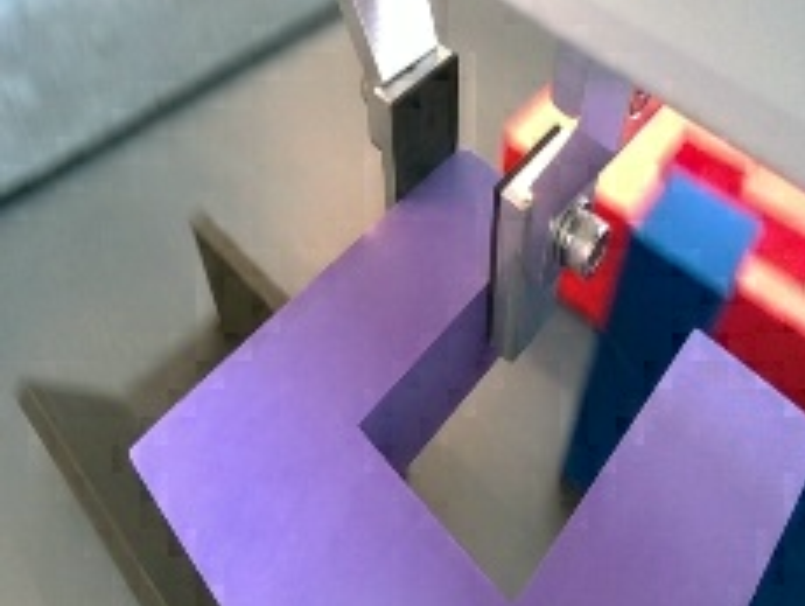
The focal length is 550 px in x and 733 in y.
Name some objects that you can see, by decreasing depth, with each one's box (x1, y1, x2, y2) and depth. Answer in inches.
- red block: [556, 203, 630, 329], 10.4 in
- red block: [500, 88, 574, 172], 10.4 in
- red block: [676, 137, 746, 200], 10.4 in
- blue block: [564, 172, 760, 490], 5.9 in

